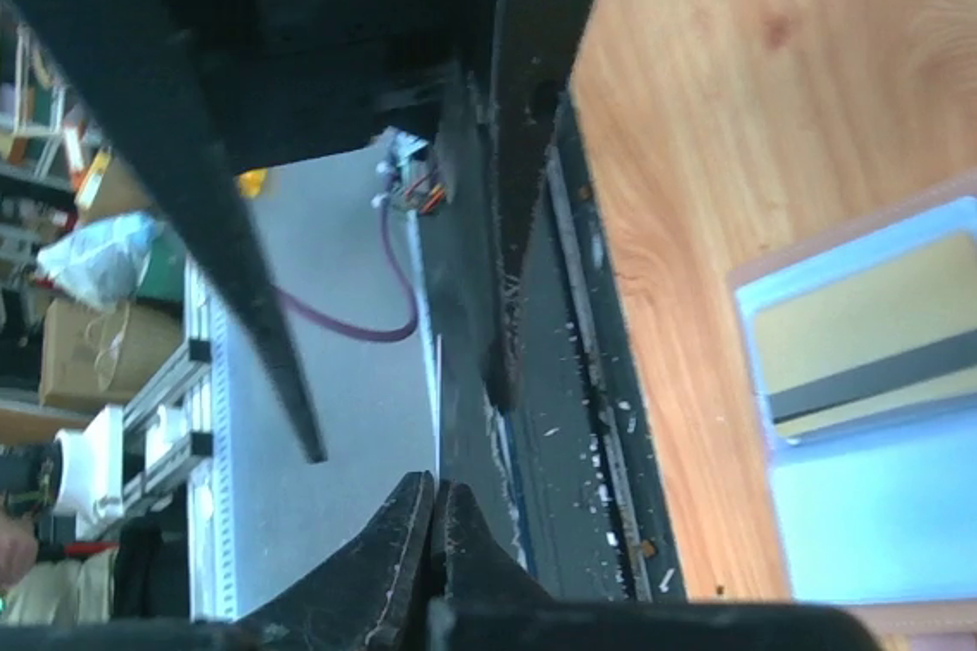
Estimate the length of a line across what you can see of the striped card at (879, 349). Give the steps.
True span ≈ 5.3 cm
Endpoints: (857, 275), (897, 407)
Span in the image = √((897 − 857)² + (407 − 275)²) = 138 px
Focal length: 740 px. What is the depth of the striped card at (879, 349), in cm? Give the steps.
Distance from the camera = focal length × true span ÷ span in the image = 740 × 5.3 ÷ 138 = 28.4 cm
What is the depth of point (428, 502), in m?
0.130
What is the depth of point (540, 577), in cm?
40.8
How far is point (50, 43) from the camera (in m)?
0.105
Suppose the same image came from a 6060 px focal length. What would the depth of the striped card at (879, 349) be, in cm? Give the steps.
Distance from the camera = focal length × true span ÷ span in the image = 6060 × 5.3 ÷ 138 = 232.7 cm
